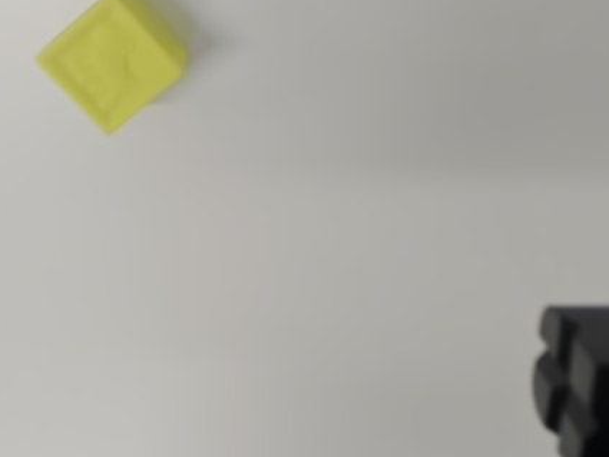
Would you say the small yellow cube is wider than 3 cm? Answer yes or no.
Yes

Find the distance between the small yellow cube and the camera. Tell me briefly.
36.9 cm.

